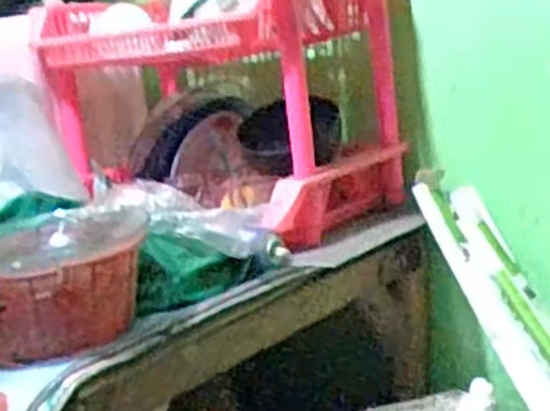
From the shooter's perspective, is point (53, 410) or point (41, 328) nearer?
point (53, 410)

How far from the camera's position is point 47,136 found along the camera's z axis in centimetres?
118.6

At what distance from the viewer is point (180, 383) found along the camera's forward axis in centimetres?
86.0

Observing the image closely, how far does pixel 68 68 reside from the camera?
125.3 cm

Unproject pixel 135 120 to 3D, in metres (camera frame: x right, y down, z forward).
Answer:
(-0.226, -0.137, 1.395)

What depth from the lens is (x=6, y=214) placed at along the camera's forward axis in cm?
96.1

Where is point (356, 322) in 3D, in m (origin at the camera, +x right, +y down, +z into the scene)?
(0.109, 0.157, 1.151)

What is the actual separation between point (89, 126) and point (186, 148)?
0.167m

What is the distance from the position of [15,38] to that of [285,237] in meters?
0.558

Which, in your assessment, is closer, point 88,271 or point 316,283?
point 88,271

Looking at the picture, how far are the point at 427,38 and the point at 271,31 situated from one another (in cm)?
30.4

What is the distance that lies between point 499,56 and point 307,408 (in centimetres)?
55.4

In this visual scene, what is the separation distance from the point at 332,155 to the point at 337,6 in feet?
0.742

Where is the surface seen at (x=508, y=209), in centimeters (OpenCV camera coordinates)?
(33.5, 0.6, 122.4)

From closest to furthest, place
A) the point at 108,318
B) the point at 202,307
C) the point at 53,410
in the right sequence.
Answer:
1. the point at 53,410
2. the point at 108,318
3. the point at 202,307

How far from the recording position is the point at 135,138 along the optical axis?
4.424ft

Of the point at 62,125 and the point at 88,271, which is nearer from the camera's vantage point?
the point at 88,271

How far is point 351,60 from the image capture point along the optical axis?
4.249 ft

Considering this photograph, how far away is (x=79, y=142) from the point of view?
1.246 m

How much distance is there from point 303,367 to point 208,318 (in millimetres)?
223

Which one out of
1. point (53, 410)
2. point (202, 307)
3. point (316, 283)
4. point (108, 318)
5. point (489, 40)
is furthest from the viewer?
point (489, 40)

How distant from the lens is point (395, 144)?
4.071 feet

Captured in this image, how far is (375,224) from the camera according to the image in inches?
46.64
